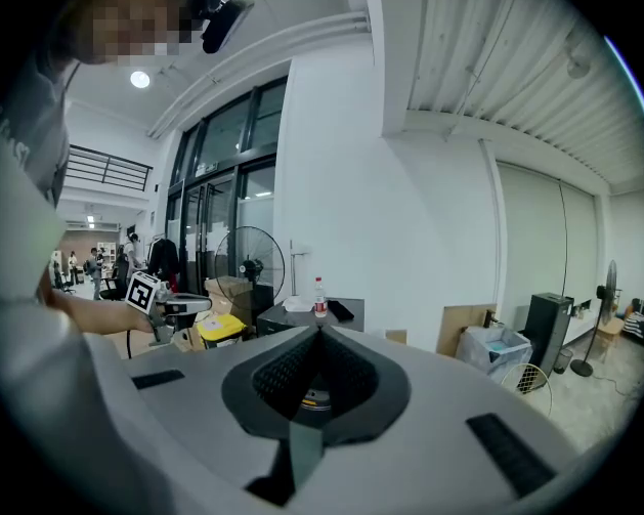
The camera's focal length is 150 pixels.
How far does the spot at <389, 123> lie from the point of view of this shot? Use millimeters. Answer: 1049 millimeters
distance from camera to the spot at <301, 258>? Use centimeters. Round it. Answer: 152 centimeters
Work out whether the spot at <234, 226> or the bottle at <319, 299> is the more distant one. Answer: The spot at <234, 226>
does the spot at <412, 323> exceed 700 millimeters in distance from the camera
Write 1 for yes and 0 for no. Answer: 1
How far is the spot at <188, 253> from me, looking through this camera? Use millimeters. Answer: 2562 millimeters
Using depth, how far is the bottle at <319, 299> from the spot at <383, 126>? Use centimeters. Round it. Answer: 155 centimeters
